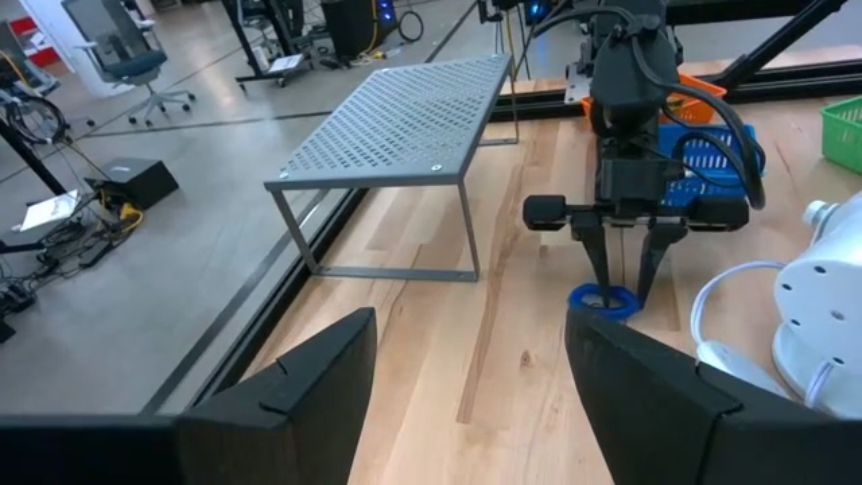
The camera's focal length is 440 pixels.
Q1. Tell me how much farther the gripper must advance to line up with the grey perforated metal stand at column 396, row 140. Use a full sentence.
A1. The gripper's remaining advance to be level with the grey perforated metal stand at column 396, row 140 is 0.38 meters.

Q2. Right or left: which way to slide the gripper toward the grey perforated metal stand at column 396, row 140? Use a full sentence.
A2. For alignment with the grey perforated metal stand at column 396, row 140, the direction of travel is left.

